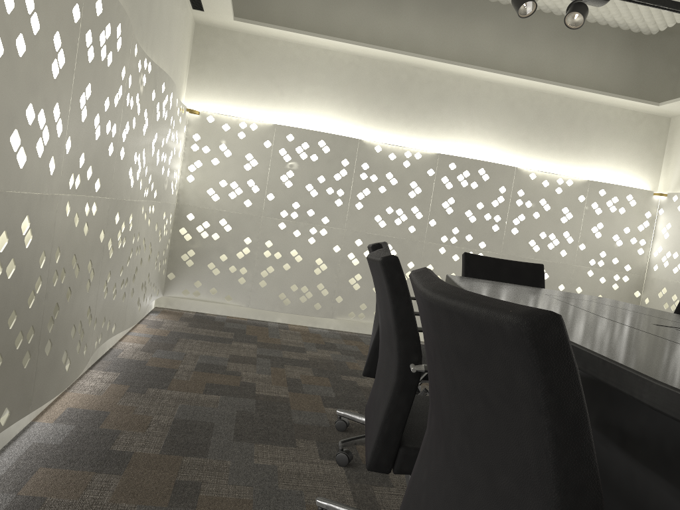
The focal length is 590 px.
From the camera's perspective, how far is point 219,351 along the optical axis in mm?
3233

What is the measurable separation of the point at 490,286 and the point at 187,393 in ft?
4.30

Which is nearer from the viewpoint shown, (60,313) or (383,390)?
(383,390)

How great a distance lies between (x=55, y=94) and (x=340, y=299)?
305cm

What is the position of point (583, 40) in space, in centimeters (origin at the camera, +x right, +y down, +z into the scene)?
(186, -164, 450)

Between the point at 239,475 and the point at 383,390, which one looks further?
the point at 239,475

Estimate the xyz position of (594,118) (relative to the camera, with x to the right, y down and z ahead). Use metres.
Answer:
(1.97, -1.06, 4.56)

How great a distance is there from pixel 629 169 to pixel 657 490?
3971 mm

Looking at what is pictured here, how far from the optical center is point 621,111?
4.59m

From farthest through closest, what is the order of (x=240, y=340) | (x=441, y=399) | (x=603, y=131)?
(x=603, y=131), (x=240, y=340), (x=441, y=399)

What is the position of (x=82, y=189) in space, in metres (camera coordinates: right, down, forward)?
(-0.87, -0.22, 1.98)

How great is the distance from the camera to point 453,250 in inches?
172

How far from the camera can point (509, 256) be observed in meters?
4.40

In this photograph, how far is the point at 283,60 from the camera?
4.21m

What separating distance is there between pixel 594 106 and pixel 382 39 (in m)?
1.73

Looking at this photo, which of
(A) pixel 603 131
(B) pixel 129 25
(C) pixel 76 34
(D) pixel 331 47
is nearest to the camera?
(C) pixel 76 34

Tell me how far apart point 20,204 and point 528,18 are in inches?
161

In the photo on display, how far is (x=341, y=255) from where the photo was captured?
13.9ft

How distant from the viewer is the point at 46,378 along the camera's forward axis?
5.96ft

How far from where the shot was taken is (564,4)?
13.2 feet

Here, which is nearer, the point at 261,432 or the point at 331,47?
the point at 261,432

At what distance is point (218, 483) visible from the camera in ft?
5.62

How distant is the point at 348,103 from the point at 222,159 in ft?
3.32
